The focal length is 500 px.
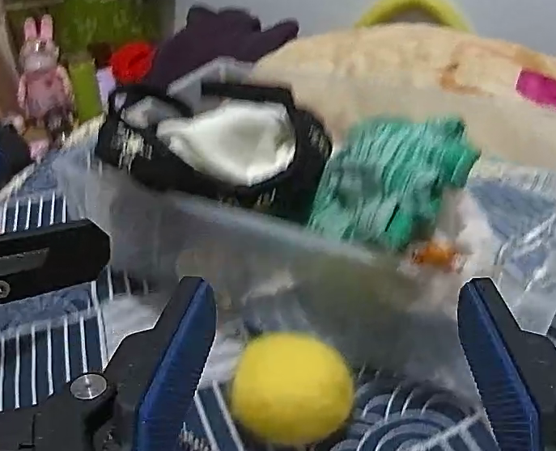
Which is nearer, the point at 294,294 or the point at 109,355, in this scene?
the point at 294,294

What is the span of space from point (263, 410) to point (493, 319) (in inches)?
4.26

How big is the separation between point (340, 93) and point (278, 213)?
0.450 ft

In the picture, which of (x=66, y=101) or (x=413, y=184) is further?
(x=66, y=101)

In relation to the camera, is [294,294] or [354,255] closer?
[354,255]

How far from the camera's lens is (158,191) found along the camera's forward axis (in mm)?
218

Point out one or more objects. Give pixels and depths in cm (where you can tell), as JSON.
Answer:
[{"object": "yellow felt ball", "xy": [291, 388], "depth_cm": 18.1}, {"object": "clear plastic bin", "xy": [550, 198]}]

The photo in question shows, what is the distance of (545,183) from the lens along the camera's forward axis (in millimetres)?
295

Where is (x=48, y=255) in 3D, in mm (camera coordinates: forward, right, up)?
(129, -64, -9)

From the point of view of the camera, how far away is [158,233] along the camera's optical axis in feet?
0.79

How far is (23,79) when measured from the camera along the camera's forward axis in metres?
1.04

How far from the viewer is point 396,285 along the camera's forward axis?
0.18 meters

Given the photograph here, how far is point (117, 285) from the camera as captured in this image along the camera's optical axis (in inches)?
11.21

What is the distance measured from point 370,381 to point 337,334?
2.6 centimetres

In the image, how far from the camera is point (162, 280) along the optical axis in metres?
0.27

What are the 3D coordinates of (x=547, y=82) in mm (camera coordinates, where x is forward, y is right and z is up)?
(671, 415, 216)

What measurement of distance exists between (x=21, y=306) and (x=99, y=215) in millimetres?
83

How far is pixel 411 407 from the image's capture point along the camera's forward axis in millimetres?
197
